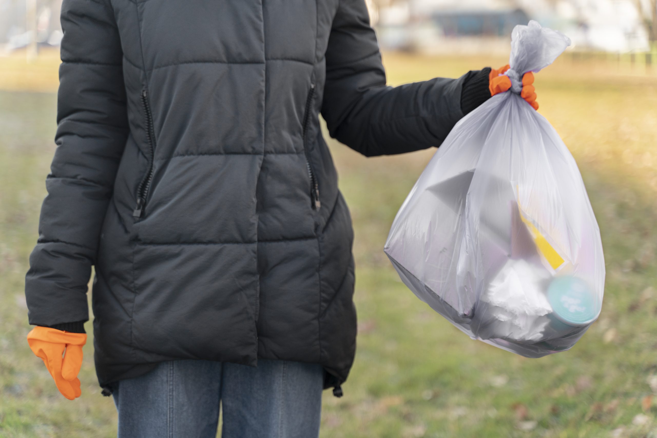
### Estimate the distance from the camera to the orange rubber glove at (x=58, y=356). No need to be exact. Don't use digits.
one hundred sixty-seven centimetres

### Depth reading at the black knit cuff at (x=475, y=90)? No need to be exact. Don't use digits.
one hundred seventy-two centimetres

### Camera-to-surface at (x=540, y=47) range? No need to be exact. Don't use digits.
one hundred sixty-two centimetres

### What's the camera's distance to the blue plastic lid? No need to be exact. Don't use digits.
one hundred fifty-four centimetres

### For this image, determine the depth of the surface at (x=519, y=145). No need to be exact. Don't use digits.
one hundred sixty-four centimetres

